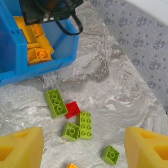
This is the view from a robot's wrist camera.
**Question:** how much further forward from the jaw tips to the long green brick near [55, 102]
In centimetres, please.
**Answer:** roughly 27.6 centimetres

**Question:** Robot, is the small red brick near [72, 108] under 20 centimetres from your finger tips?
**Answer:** no

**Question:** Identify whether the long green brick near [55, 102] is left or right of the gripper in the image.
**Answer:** left

